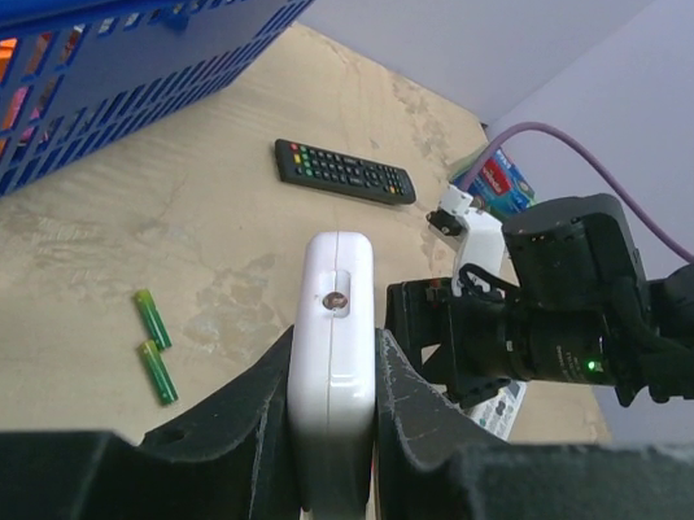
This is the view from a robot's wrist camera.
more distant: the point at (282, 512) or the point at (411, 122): point at (411, 122)
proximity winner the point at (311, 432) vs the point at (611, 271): point at (311, 432)
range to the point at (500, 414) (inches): 20.4
